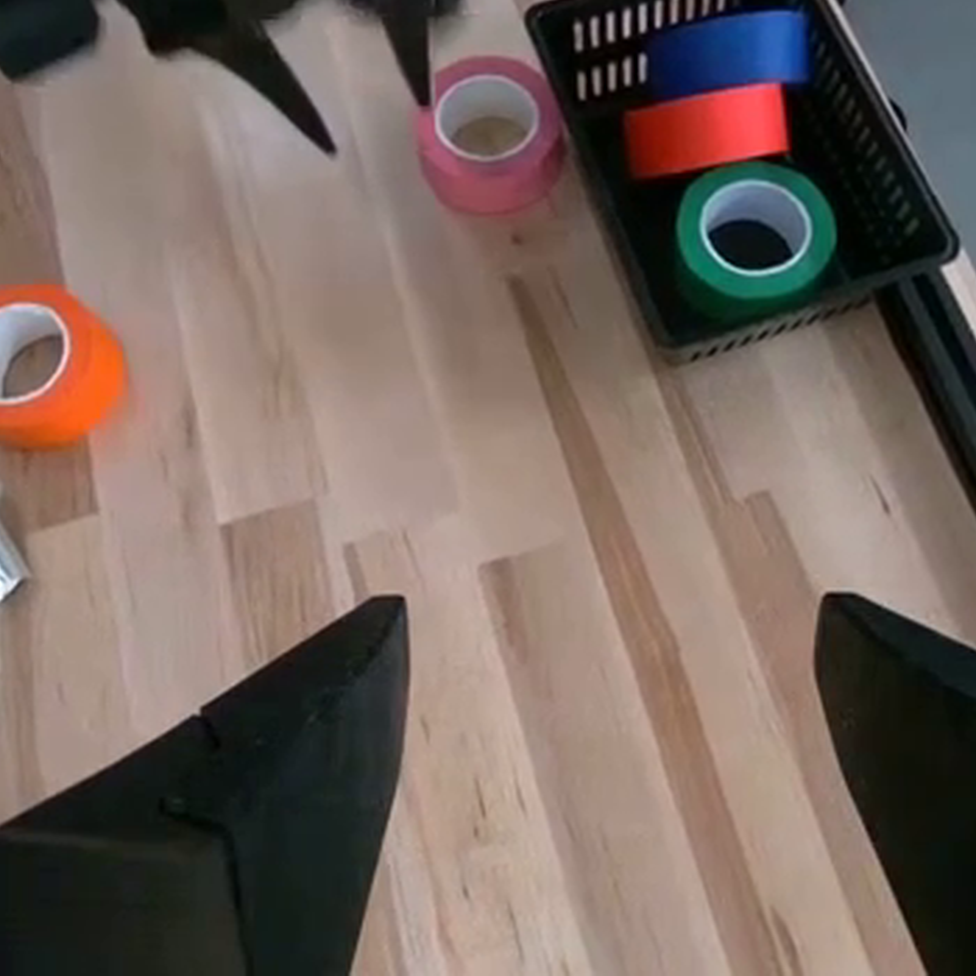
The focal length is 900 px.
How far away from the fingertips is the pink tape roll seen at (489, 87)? 329mm
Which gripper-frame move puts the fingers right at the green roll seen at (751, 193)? right 72mm, then up 35mm, then forward 274mm
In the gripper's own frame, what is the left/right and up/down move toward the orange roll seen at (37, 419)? left 199mm, then down 43mm
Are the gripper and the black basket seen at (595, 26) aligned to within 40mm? nope
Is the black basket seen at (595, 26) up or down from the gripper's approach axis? up
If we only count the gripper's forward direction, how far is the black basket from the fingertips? 306mm
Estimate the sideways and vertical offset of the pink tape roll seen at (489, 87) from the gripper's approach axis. left 32mm, then up 75mm
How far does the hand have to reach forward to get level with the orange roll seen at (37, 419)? 227mm
